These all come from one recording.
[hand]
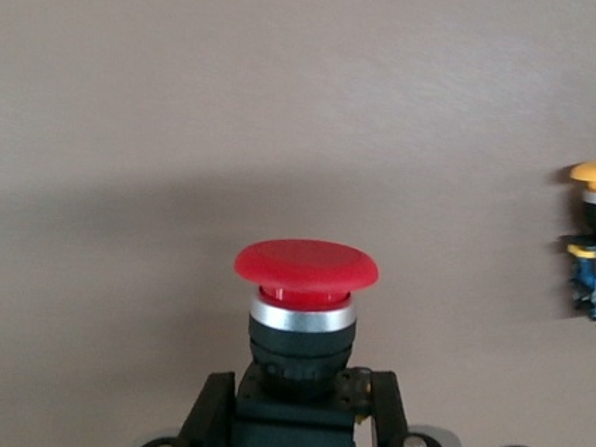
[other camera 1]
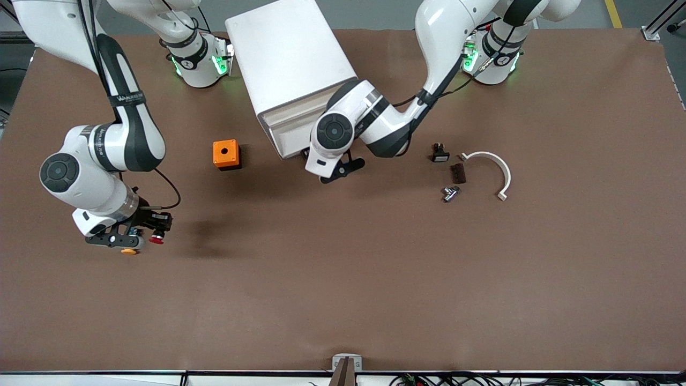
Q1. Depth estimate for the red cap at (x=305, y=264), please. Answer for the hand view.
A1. 0.141 m

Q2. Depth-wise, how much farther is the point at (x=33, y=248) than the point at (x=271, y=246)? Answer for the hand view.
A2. 0.133 m

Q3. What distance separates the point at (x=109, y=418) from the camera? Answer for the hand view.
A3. 0.298 m

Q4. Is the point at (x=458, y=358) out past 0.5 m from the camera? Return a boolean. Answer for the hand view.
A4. false

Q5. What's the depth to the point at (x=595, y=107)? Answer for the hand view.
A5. 0.257 m

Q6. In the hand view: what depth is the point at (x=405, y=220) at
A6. 0.271 m

